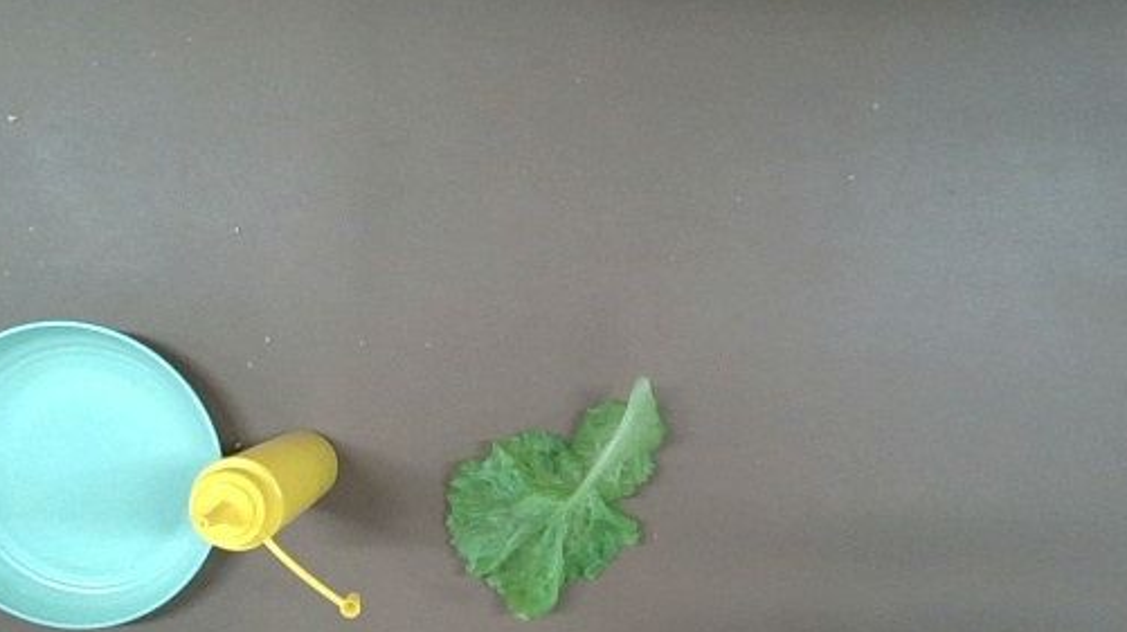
**Give your best guess for how wide the ruffled lettuce leaf is.**
10.0 cm

**How much length does the ruffled lettuce leaf have?**
14.4 cm

**As seen in the photo, which lies farther from the camera: the yellow squeeze bottle or the ruffled lettuce leaf?**
the ruffled lettuce leaf

**Estimate depth: the brown table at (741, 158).**
54.8 cm

**Along the viewing direction, how far away is the mint green plate?**
56.8 cm

